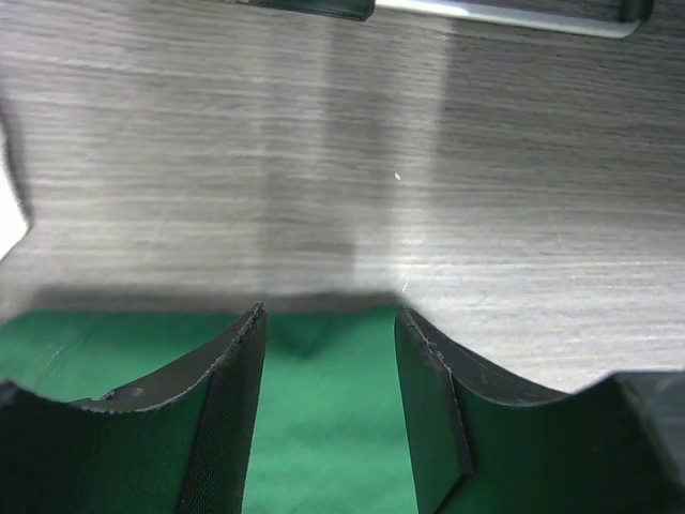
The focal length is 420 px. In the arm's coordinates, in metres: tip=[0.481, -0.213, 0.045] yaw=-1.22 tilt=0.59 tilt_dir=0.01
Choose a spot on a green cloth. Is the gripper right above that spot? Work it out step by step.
Green cloth: pixel (329, 444)
Spot straight below the gripper: (320, 283)
Error right in the picture ≈ 0.003 m
Error up in the picture ≈ -0.087 m
Picture right, in the arm's axes = (cos(yaw), sin(yaw)) = (cos(-1.22), sin(-1.22)) = (0.344, -0.939)
Picture up, in the arm's axes = (-sin(yaw), cos(yaw)) = (0.939, 0.344)
Move = error right × picture right + error up × picture up = 0.003 × (0.344, -0.939) + (-0.087) × (0.939, 0.344) = (-0.081, -0.033) m
New position = tip + move = (0.481, -0.213) + (-0.081, -0.033) = (0.400, -0.246) m
Length of the move = √((-0.081)² + (-0.033)²) = 0.087 m
Lined up (within 0.02 m)? 0.087 ≥ 0.02, so no
